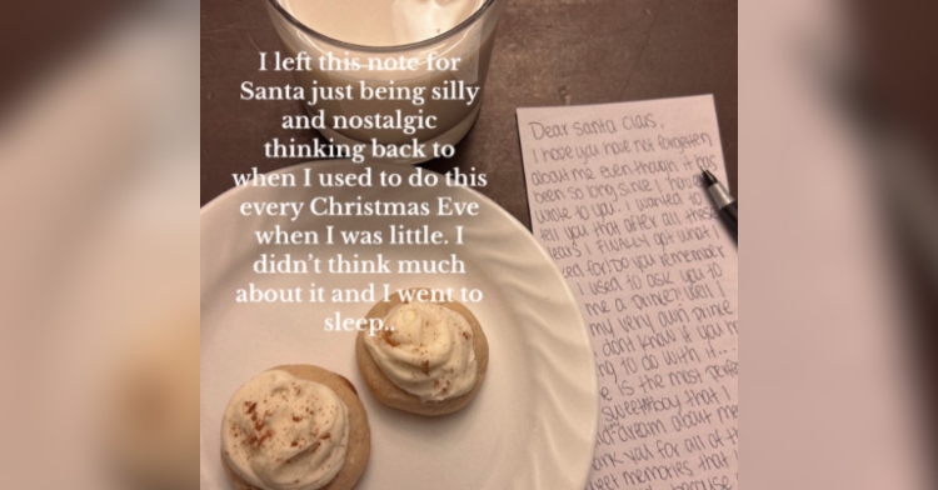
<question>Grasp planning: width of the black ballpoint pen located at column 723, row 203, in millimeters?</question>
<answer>10 millimeters.</answer>
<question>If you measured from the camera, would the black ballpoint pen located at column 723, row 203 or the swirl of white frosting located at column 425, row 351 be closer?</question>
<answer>The swirl of white frosting.</answer>
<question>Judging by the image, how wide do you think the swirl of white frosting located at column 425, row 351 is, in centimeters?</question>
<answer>4.4 centimeters.</answer>
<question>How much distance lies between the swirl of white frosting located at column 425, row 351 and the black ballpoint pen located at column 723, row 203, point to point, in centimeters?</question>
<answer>16.2 centimeters.</answer>
